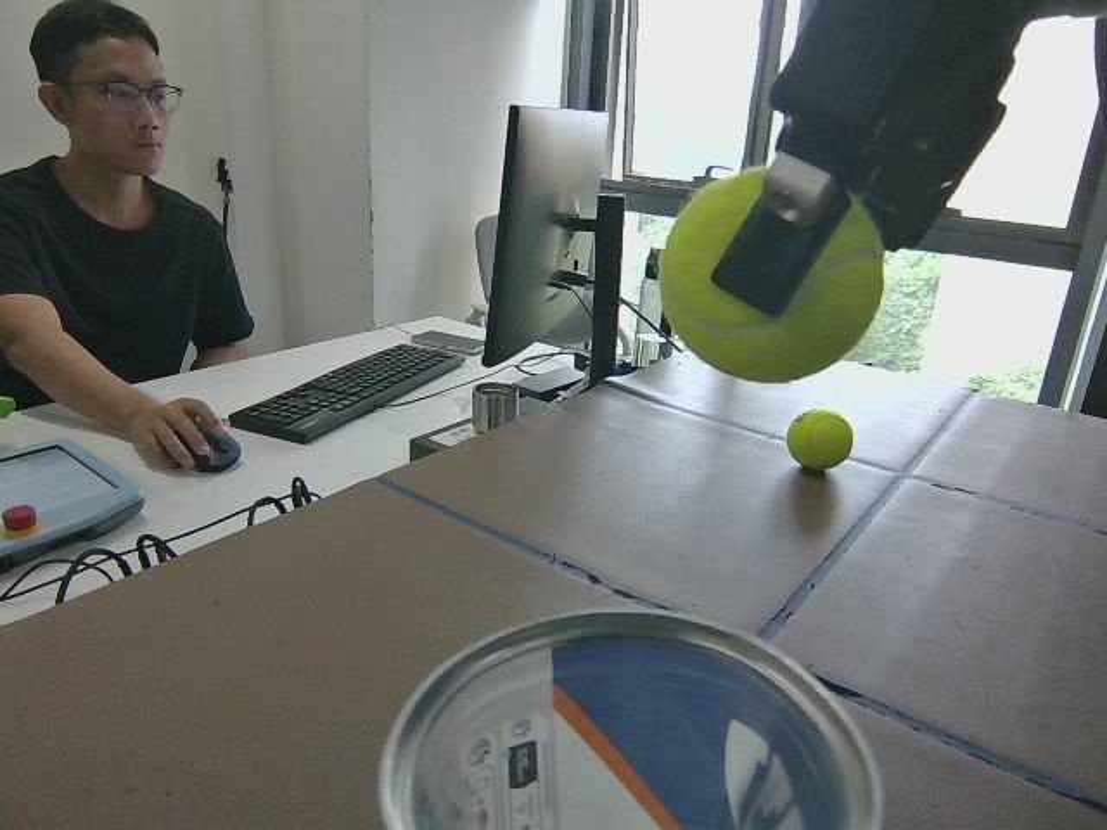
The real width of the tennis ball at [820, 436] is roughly 6.4cm.
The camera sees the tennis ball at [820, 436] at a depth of 84.3cm.
